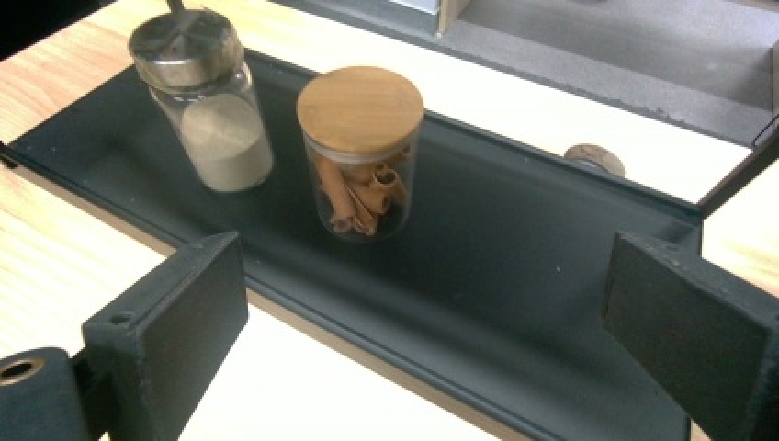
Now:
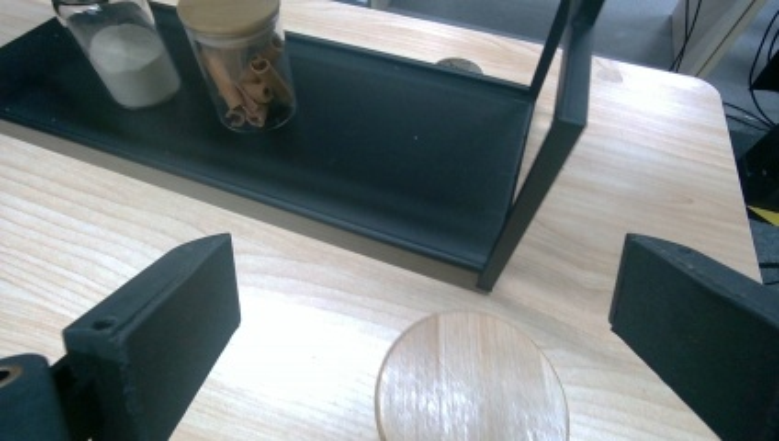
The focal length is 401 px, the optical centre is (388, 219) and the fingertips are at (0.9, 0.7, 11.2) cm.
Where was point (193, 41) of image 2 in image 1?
[311, 149]
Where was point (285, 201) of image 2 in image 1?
[401, 353]
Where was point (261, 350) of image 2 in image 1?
out of view
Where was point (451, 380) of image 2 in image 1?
out of view
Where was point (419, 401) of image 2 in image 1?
out of view
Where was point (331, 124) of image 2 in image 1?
[451, 235]
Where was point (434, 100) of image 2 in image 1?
[577, 212]
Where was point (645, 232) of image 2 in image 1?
out of view
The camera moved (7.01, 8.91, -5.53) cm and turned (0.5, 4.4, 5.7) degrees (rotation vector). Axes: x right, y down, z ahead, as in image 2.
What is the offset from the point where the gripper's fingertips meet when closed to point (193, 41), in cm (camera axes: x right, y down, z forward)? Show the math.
In image 1: (311, 149)
Lens distortion: small
With the camera's turn undone = (311, 149) rotated by (-0.5, -4.4, -5.7) degrees = (272, 161)
Shift in y = 161 - 41 = 120 px
Pixels from centre = 161 - 219 = -58 px
Depth = (focal length * move down - pixels from centre * move ahead) / shift = (401 * 8.91 - (-58) * (-5.53)) / 120 = (3572.91 - 320.74) / 120 = 3252.17 / 120 = 27.1 cm
Right of the camera: about -13.3 cm
Down from the camera: about -12.2 cm
From the fingertips = (right, down, depth) - fingertips = (-13.3, -12.2, 27.1) - (0.9, 0.7, 11.2) = (-14.2, -12.9, 15.9) cm
Between the fingers? no
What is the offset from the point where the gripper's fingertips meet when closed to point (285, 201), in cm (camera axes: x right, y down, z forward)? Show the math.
In image 1: (401, 353)
Lens distortion: small
With the camera's turn undone = (401, 353) rotated by (-0.5, -4.4, -5.7) degrees = (384, 356)
Shift in y = 356 - 201 = 155 px
Pixels from centre = 356 - 219 = 137 px
Depth = (focal length * move down - pixels from centre * move ahead) / shift = (401 * 8.91 - 137 * (-5.53)) / 155 = (3572.91 - (-757.61)) / 155 = 4330.52 / 155 = 27.9 cm
Right of the camera = (x - centre x) * depth / focal length = (285 - 388) * 27.9 / 401 = -7.2 cm
Down from the camera = (y - centre y) * depth / focal length = (201 - 219) * 27.9 / 401 = -1.3 cm
From the fingertips = (right, down, depth) - fingertips = (-7.2, -1.3, 27.9) - (0.9, 0.7, 11.2) = (-8.1, -2.0, 16.7) cm
Between the fingers? no
